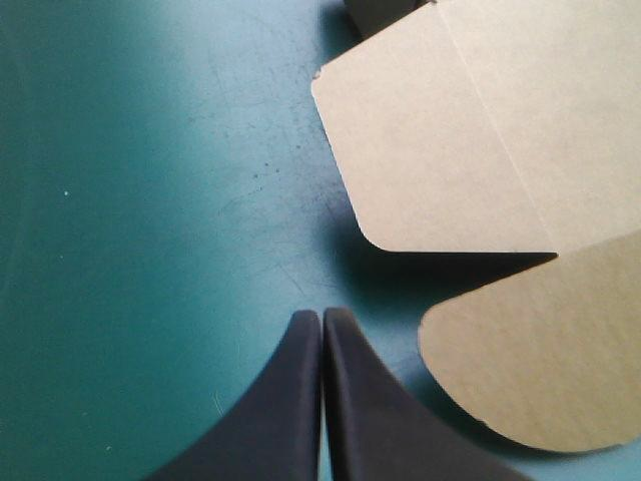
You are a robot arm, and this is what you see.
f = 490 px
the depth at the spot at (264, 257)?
33.0 cm.
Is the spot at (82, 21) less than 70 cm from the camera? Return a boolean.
True
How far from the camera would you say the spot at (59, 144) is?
37.9 cm.
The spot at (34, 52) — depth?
43.5 cm.
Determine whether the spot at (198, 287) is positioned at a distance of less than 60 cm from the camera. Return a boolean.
True
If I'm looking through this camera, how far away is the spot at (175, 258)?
32.9 cm.
